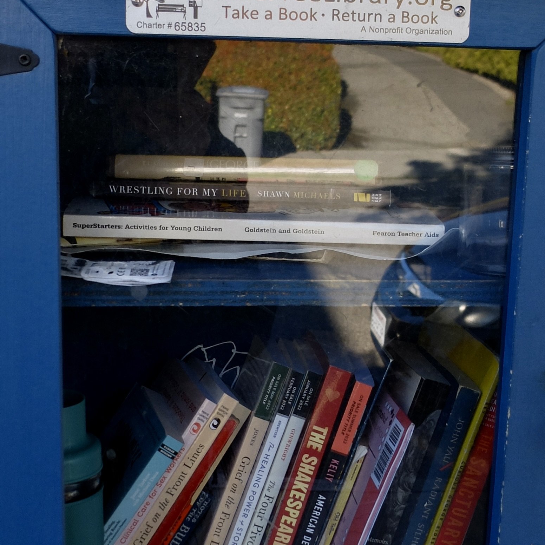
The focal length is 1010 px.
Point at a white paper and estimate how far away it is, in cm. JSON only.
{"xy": [119, 271], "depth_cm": 69.5}
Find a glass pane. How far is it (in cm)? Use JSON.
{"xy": [266, 327], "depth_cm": 75.1}
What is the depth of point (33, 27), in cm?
62.4
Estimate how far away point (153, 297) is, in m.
0.700
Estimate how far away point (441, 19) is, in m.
0.649
